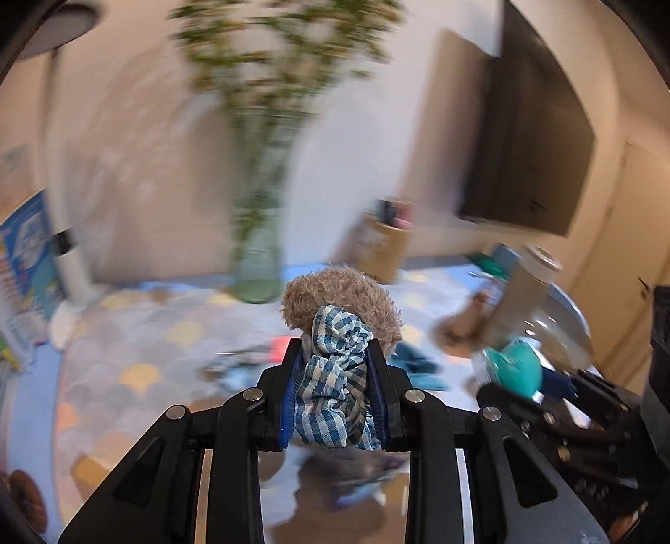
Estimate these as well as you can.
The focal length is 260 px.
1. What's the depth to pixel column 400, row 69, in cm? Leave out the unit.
34.4
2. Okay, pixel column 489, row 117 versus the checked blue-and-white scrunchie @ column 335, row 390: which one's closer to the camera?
checked blue-and-white scrunchie @ column 335, row 390
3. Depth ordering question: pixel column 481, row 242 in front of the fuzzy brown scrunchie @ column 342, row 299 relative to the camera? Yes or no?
no
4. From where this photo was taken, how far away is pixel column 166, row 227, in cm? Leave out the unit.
35.5
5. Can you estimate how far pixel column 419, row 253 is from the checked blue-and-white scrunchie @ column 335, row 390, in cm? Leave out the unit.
60.5
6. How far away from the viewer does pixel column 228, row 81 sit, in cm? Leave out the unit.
22.5
